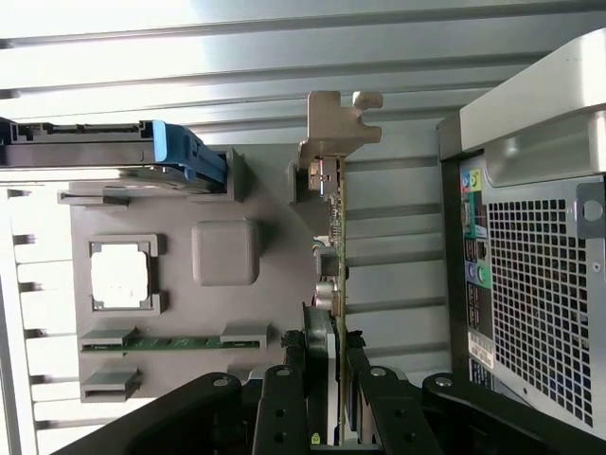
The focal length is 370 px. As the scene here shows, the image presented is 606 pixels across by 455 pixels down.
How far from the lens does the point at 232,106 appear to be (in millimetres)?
308

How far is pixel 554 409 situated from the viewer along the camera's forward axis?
20.4cm

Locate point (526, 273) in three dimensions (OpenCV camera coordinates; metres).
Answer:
(0.133, 0.024, 0.219)

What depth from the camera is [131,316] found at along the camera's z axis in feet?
0.969

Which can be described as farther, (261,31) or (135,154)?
(261,31)

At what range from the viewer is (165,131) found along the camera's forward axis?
5.66 inches

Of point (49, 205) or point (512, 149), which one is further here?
point (49, 205)

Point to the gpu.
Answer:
(338,218)

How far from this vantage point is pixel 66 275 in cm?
31.1

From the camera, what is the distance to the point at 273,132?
0.309m

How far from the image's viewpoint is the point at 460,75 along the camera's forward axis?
1.010 ft

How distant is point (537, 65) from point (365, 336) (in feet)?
0.749

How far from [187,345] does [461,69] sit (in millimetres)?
315

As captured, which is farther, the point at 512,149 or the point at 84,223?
the point at 84,223

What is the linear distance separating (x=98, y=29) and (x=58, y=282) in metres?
0.213

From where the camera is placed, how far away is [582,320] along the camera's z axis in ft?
0.590

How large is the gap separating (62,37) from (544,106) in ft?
1.156

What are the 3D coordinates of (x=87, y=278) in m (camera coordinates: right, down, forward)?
(-0.174, 0.037, 0.301)
